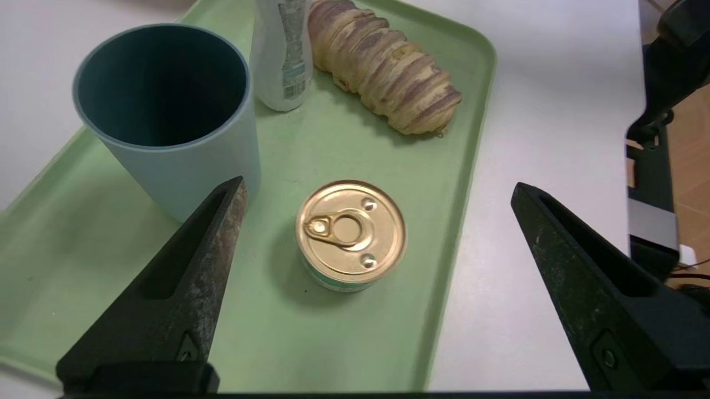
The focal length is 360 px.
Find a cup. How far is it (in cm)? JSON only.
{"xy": [161, 90], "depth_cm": 19.2}
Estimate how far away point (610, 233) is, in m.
0.282
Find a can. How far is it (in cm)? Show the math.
Location: (351, 229)
Endpoints: (304, 262), (396, 203)
Size in the image = sqrt((396 - 304)^2 + (262 - 203)^2) = 109 px
Physical size: about 6.7 cm
Depth = focal length * physical size / size in the image = 360 * 6.7 / 109 = 22.1 cm
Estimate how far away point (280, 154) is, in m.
0.266
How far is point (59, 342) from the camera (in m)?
0.194
